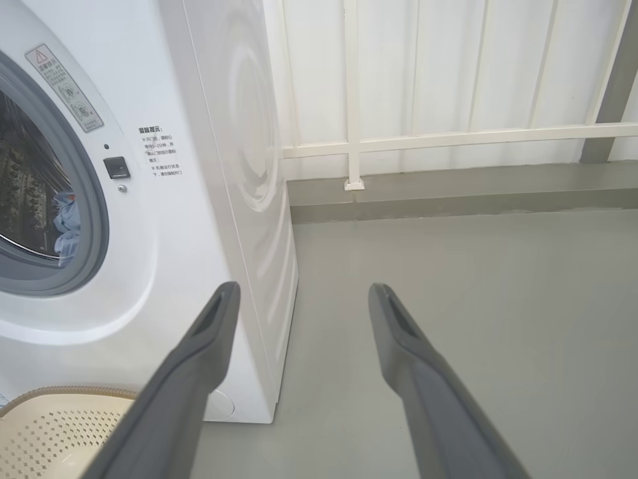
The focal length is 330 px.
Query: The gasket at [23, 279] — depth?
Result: 40 cm.
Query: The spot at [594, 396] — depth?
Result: 52 cm.
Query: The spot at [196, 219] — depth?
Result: 32 cm.
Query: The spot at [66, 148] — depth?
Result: 29 cm.
